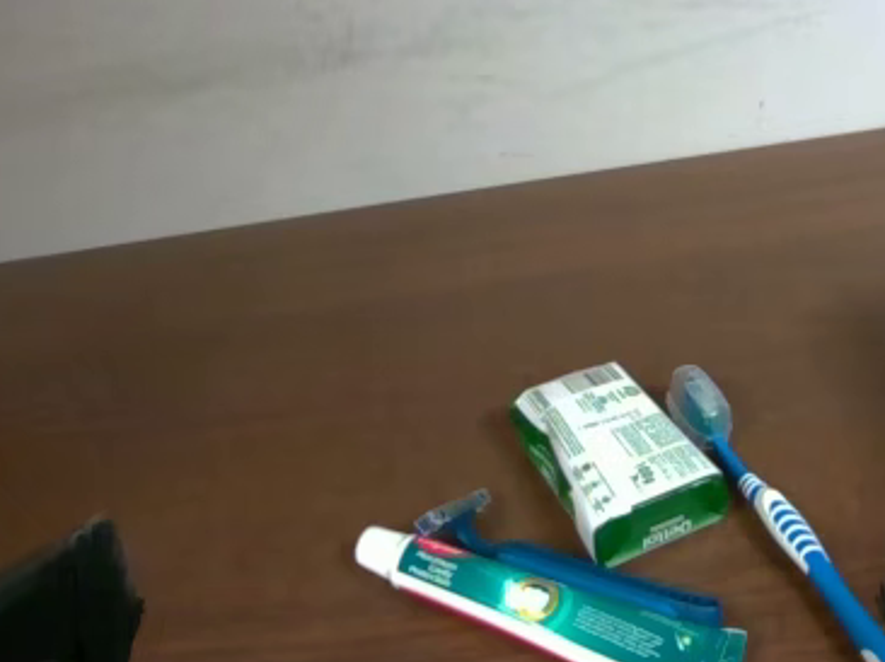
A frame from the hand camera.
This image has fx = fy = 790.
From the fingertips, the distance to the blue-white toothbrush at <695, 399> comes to 26.0 cm.
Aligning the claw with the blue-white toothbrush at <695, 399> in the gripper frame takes 7.8 cm to the right and 12.6 cm down.
